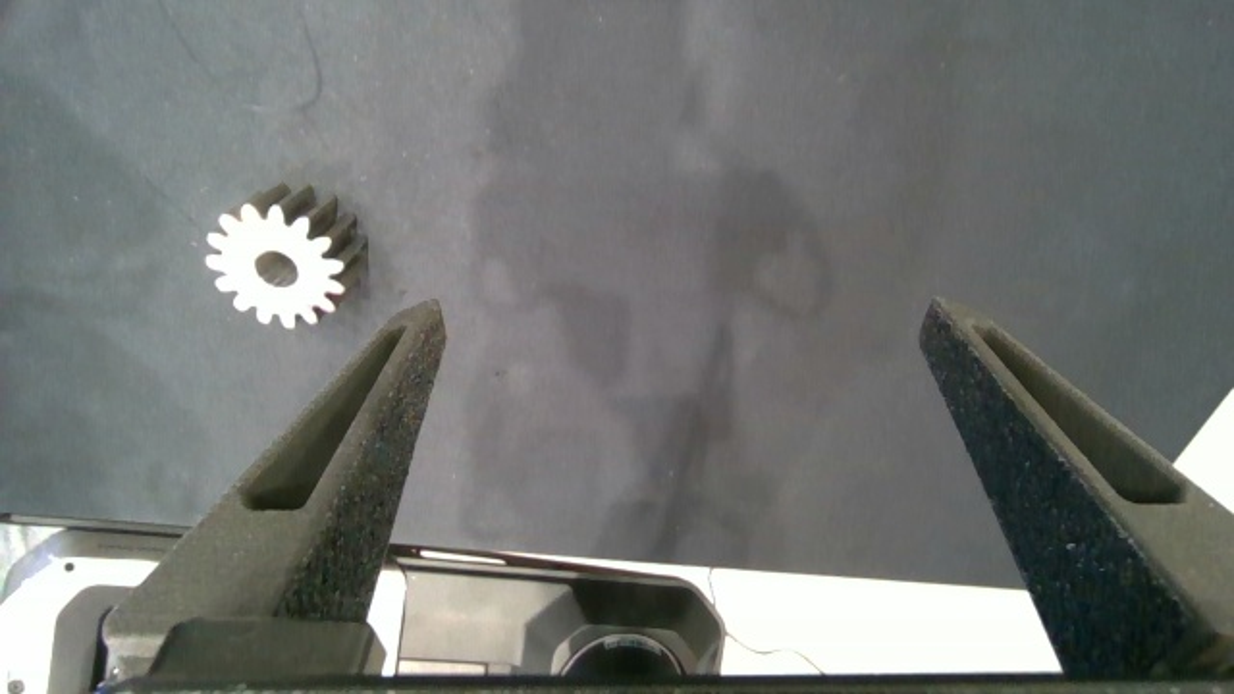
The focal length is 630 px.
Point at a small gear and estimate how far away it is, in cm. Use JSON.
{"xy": [290, 266], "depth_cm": 24.8}
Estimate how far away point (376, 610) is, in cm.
42.6
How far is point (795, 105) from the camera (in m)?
0.248
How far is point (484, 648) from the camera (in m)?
0.438
